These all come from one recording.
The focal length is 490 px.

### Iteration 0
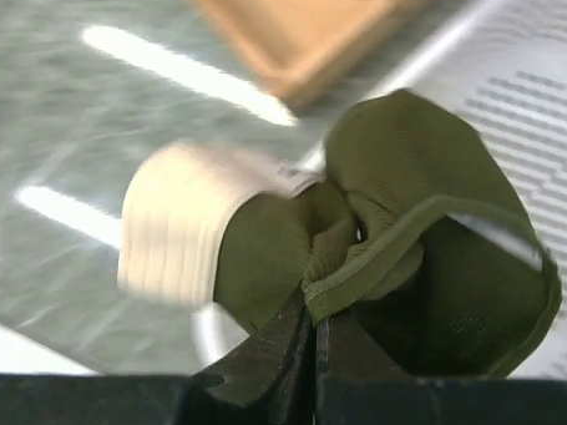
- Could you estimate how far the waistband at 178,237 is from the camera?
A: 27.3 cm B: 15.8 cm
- B: 15.8 cm
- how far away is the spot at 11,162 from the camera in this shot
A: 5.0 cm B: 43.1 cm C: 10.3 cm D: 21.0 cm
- B: 43.1 cm
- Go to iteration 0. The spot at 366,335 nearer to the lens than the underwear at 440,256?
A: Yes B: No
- A: Yes
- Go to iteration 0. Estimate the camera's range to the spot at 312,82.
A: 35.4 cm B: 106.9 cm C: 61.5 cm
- A: 35.4 cm

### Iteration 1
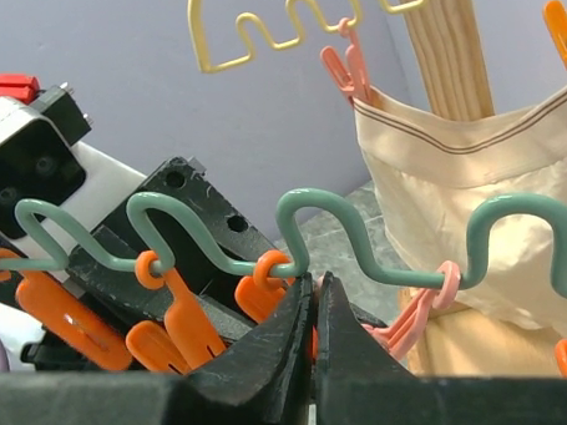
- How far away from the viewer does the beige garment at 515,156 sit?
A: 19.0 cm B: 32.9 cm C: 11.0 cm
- B: 32.9 cm
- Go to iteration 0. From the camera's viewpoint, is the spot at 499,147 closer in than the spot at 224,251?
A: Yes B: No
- B: No
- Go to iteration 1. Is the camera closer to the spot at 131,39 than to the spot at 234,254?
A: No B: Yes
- A: No

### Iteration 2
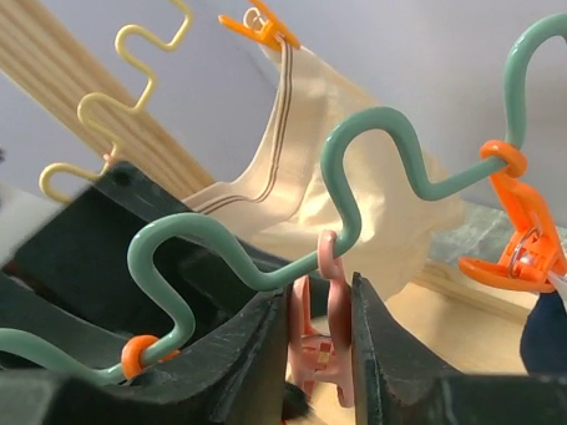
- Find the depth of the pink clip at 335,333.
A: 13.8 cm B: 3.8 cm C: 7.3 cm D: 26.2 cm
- A: 13.8 cm
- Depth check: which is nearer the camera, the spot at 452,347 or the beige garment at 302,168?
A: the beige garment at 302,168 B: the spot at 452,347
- A: the beige garment at 302,168
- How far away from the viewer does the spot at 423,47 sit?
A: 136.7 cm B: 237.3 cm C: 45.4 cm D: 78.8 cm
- C: 45.4 cm
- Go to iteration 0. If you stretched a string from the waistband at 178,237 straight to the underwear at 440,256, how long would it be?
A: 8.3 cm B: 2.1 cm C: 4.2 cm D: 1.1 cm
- A: 8.3 cm

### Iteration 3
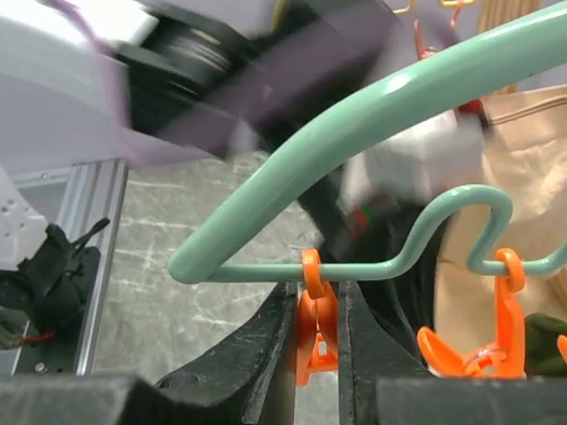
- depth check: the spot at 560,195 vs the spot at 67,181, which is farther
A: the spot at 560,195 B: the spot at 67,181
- B: the spot at 67,181
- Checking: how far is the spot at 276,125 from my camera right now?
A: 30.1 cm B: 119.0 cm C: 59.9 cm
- A: 30.1 cm
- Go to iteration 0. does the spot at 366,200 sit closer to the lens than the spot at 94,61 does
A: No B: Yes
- B: Yes
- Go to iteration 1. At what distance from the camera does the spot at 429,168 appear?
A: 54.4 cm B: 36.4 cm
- B: 36.4 cm
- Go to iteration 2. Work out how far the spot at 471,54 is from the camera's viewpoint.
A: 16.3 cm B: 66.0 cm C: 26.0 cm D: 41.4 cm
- D: 41.4 cm
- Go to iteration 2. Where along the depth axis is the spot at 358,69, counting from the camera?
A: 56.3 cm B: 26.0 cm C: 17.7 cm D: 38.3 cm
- A: 56.3 cm
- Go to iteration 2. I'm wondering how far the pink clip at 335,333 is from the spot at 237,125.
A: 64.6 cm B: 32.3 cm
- A: 64.6 cm
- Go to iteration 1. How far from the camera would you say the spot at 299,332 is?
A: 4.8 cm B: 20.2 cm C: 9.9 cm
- C: 9.9 cm
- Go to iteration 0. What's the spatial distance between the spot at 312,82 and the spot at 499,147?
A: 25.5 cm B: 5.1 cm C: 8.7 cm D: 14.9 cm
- D: 14.9 cm
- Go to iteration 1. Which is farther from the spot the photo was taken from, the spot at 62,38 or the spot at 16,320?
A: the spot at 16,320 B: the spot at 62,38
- B: the spot at 62,38
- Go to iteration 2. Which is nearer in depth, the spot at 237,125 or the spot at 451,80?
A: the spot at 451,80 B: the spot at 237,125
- A: the spot at 451,80
